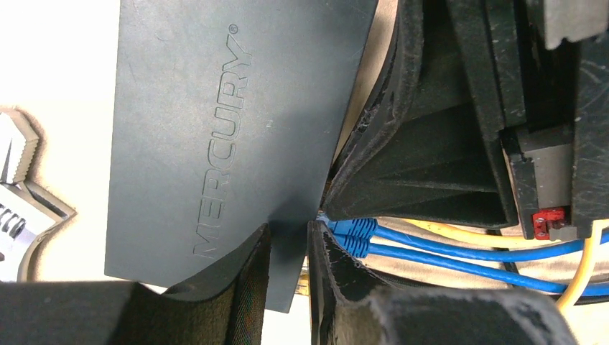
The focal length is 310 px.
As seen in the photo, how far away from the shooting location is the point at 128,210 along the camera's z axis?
0.144m

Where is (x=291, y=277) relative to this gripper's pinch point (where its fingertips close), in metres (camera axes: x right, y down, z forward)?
(-0.001, 0.028, 0.009)

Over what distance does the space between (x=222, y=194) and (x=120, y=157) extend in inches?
1.88

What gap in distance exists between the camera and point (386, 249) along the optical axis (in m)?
0.170

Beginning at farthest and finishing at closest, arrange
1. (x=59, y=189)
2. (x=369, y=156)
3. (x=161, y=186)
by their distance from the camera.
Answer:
(x=59, y=189)
(x=161, y=186)
(x=369, y=156)

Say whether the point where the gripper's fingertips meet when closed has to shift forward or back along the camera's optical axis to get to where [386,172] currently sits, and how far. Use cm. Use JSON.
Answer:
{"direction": "back", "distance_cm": 2.7}

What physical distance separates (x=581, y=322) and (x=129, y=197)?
0.911ft

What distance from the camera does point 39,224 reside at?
158mm

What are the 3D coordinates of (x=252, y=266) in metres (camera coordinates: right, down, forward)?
(-0.017, 0.026, 0.089)

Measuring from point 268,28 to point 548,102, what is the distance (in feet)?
0.314

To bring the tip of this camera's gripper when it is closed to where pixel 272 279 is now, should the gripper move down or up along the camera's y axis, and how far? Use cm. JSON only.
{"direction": "down", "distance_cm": 2.9}

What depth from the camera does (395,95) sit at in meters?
0.081

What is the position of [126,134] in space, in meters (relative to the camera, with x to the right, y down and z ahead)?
(-0.079, -0.018, 0.133)

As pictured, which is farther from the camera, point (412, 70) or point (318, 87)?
point (318, 87)

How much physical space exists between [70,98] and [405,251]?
7.56 inches

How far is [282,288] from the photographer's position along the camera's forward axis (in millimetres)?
159

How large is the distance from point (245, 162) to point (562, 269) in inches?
7.83

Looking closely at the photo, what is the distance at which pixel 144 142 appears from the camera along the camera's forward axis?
134mm

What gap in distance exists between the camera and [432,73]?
75 mm

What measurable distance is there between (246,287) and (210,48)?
0.095 meters

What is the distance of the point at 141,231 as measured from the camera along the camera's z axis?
147 mm

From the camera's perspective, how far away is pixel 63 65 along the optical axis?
0.490 feet

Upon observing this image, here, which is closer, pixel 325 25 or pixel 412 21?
pixel 412 21

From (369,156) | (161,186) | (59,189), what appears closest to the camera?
(369,156)

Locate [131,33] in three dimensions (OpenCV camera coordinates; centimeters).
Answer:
(-7.1, -5.7, 12.2)

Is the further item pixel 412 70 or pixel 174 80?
pixel 174 80

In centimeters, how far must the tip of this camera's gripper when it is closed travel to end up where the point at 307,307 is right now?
7.5
